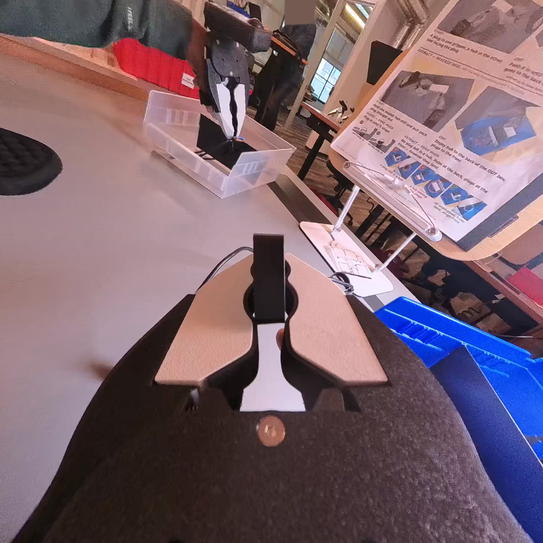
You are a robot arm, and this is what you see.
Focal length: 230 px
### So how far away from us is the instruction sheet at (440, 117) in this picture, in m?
0.363 meters

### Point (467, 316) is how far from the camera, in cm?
223.4 centimeters

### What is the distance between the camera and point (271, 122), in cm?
358.9 centimeters

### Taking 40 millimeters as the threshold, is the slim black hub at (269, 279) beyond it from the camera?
Yes

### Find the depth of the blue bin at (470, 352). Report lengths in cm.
30.9 centimeters

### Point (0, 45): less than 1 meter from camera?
Yes

